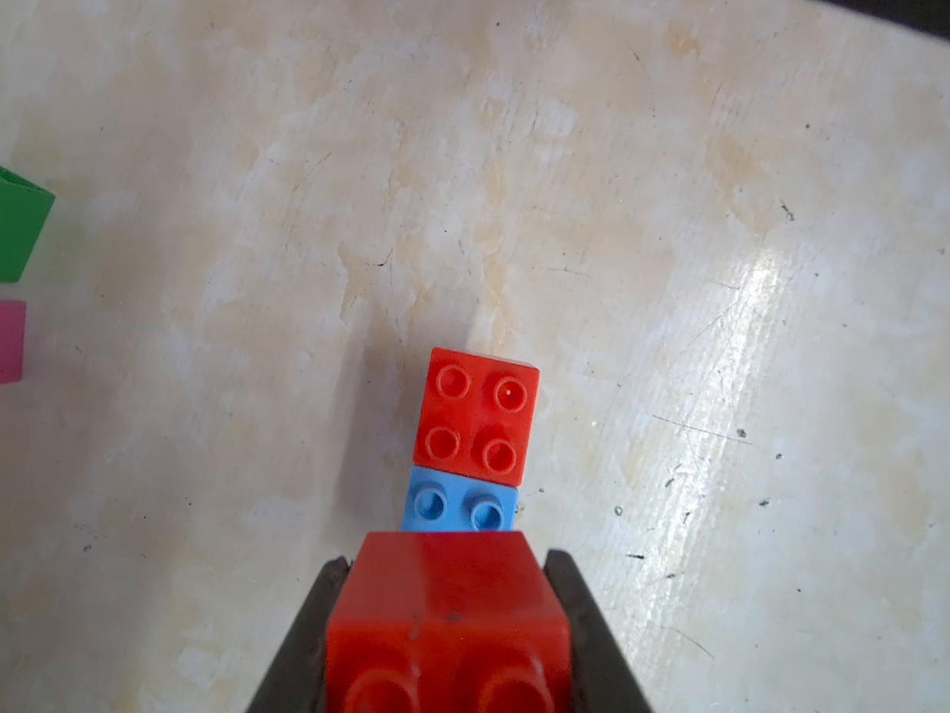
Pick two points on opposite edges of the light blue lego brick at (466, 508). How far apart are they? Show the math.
True size ≈ 3.1 cm
Edge pixels: (406, 497), (514, 517)
Size in the image = √((514 - 406)² + (517 - 497)²) = 110 px
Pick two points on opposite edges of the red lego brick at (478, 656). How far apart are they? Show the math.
True size ≈ 3.1 cm
Edge pixels: (326, 656), (569, 656)
Size in the image = 569 - 326 = 243 px
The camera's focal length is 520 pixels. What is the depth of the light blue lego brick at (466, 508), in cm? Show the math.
Depth = focal length × true size / size in the image = 520 × 3.1 / 110 = 14.7 cm
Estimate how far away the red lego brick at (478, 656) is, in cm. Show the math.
Depth = focal length × true size / size in the image = 520 × 3.1 / 243 = 6.6 cm
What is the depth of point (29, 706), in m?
0.216
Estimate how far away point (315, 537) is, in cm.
21.0
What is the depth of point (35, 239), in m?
0.218
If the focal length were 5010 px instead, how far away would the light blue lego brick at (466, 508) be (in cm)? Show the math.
Depth = focal length × true size / size in the image = 5010 × 3.1 / 110 = 141.2 cm
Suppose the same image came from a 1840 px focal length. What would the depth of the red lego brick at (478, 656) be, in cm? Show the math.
Depth = focal length × true size / size in the image = 1840 × 3.1 / 243 = 23.5 cm
